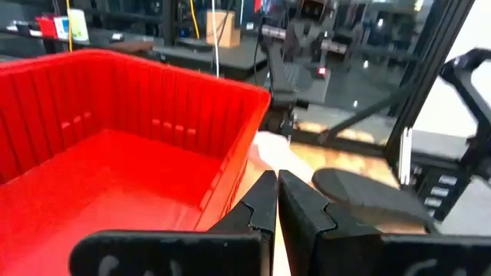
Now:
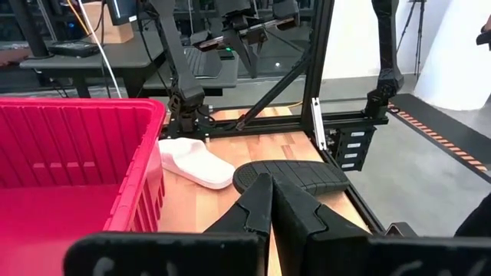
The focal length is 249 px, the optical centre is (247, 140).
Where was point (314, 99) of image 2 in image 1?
[406, 129]
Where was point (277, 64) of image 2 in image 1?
[358, 101]
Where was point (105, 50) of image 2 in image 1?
[218, 49]
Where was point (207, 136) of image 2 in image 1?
[289, 138]
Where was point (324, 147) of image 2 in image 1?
[406, 181]
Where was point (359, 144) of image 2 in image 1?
[447, 192]
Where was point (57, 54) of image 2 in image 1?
[180, 46]
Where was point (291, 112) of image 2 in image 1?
[375, 141]
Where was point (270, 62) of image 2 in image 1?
[351, 98]
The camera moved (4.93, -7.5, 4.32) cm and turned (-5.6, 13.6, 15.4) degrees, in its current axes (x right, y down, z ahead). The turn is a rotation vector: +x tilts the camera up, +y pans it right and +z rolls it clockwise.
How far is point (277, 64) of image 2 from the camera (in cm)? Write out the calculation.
Match in image 1: (358, 101)
Lens distortion: small
Corrected for the turn = (358, 101) rotated by (5.6, -13.6, -15.4) degrees = (279, 60)
Parallax in y = 60 − 64 = -4 px, too small to triangulate
Depth ≈ 380.5 cm
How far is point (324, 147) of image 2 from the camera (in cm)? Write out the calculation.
Match in image 1: (406, 181)
Lens distortion: small
Corrected for the turn = (406, 181) rotated by (5.6, -13.6, -15.4) degrees = (334, 122)
Parallax in y = 122 − 147 = -25 px
Pixels from centre = 122 − 140 = -18 px
Depth = (focal length × move down − pixels from centre × move ahead) / parallax = (249 × (-7.5) − (-18) × 4.32) / (-25) = (-1867.5 − (-77.76)) / (-25) = -1789.74 / (-25) = 71.6 cm
